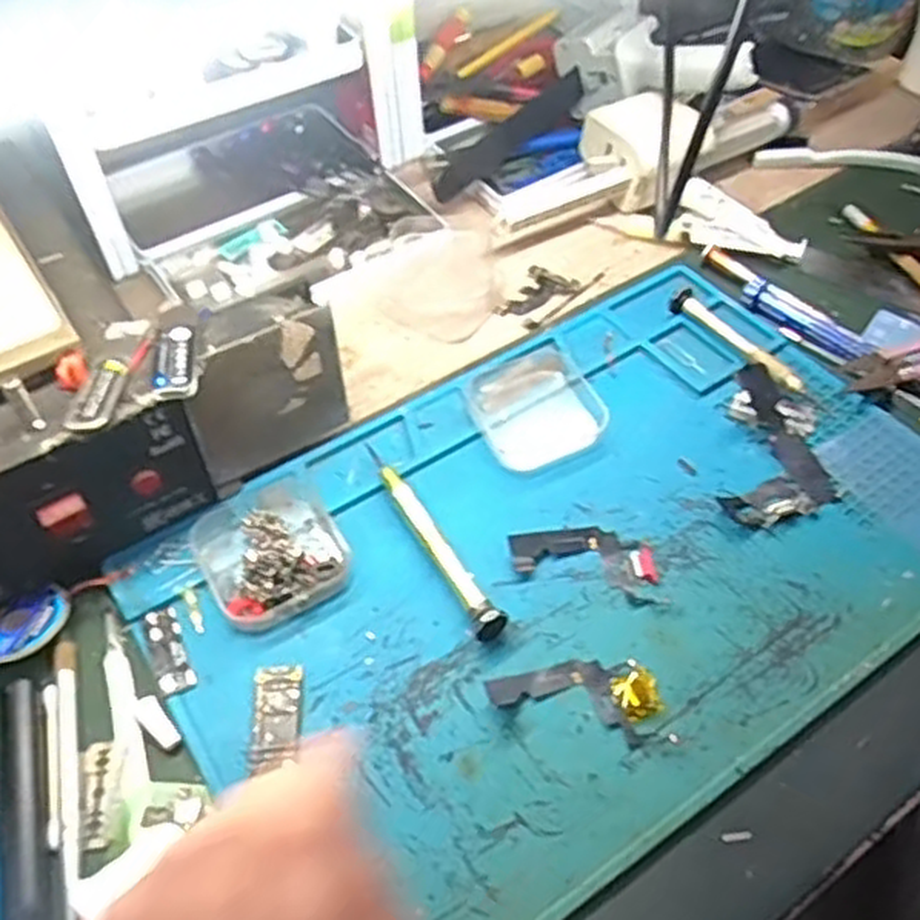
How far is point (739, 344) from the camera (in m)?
0.481
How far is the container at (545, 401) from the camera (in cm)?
47.2
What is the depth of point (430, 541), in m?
0.408
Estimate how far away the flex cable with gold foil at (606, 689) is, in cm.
36.6
